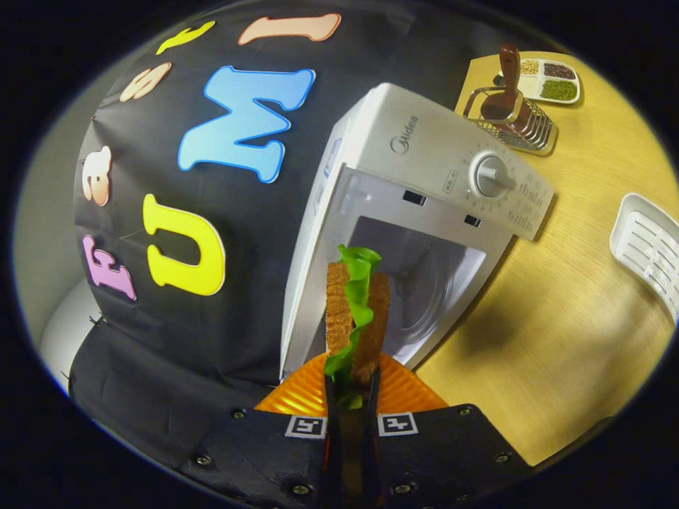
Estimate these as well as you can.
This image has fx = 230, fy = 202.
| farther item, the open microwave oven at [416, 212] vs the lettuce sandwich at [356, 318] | open microwave oven |
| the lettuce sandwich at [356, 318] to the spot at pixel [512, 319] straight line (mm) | 251 |
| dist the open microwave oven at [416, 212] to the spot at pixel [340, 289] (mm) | 115 |
